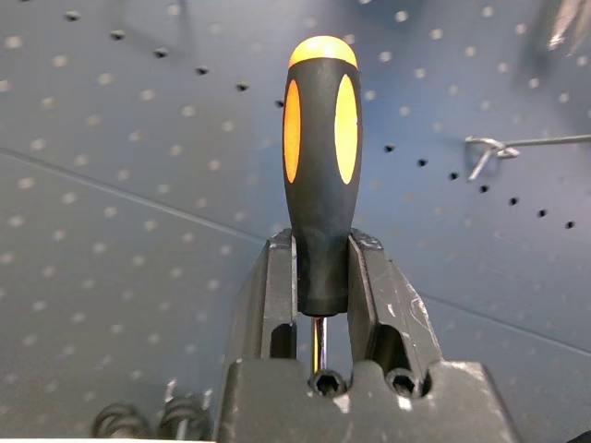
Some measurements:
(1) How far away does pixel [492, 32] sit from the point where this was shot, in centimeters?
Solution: 23.7 centimeters.
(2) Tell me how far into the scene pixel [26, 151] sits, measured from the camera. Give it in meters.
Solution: 0.215 meters.
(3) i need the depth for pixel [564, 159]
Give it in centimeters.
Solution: 25.8 centimeters.
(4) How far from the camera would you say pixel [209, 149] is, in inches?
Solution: 9.0 inches.
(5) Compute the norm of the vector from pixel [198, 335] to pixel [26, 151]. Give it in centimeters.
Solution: 15.4 centimeters.
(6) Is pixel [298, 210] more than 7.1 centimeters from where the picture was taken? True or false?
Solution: True.
